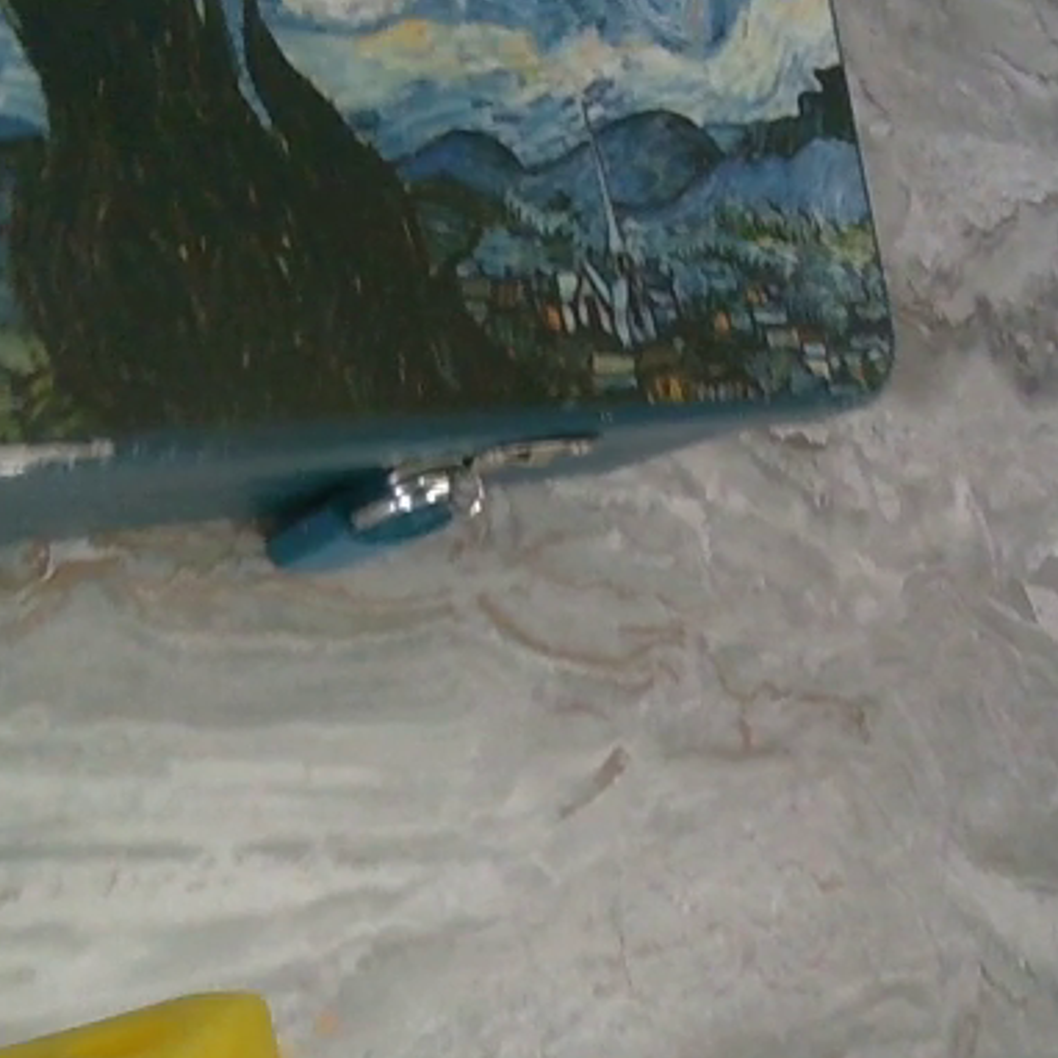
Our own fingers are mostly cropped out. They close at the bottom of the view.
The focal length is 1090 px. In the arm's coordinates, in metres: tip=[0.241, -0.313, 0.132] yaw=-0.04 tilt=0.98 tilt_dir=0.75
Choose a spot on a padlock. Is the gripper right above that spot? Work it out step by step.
Padlock: pixel (378, 510)
Where the gripper would land: (148, 960)
Gap right in the image ≈ 0.014 m
Gap up in the image ≈ 0.070 m
Image right, in the arm's axes = (cos(yaw), sin(yaw)) = (cos(-0.04), sin(-0.04)) = (0.999, -0.040)
Image up, in the arm's axes = (-sin(yaw), cos(yaw)) = (0.040, 0.999)
Move = gap right × image right + gap up × image up = 0.014 × (0.999, -0.040) + 0.070 × (0.040, 0.999) = (0.017, 0.069) m
New position = tip + move = (0.241, -0.313) + (0.017, 0.069) = (0.258, -0.244) m
Distance to move = √(0.017² + 0.069²) = 0.071 m
Lined up (within 0.02 m)? 0.071 ≥ 0.02, so no
